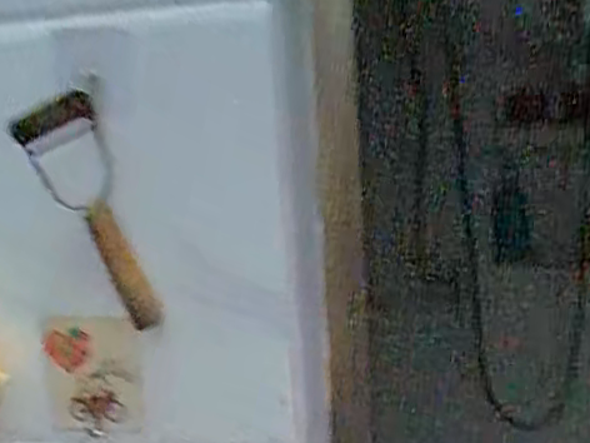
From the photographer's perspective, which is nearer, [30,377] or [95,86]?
[95,86]

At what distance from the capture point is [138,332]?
529mm

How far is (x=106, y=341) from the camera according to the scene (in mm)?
541

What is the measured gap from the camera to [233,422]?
0.539 meters

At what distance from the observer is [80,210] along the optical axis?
1.683 feet

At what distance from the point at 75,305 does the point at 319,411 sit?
7.22 inches

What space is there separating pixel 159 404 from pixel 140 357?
37 millimetres

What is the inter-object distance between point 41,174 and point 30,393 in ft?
0.539

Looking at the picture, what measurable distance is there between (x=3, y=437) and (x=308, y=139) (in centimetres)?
31.3

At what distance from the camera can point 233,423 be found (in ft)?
1.769

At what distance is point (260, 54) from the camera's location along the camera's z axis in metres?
0.495

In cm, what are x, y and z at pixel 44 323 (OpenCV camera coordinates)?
(-17.8, 7.2, 55.6)

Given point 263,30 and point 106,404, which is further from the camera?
point 106,404

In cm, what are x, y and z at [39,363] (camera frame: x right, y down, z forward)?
(-18.4, 10.2, 56.3)

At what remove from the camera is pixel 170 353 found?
1.734 feet

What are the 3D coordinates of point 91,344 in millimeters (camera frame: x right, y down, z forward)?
(-142, 86, 548)

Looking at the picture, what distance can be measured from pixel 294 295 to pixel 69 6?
0.311m

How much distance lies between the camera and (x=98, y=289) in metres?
0.530

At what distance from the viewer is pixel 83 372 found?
555 mm

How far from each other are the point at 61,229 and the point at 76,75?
4.06 inches
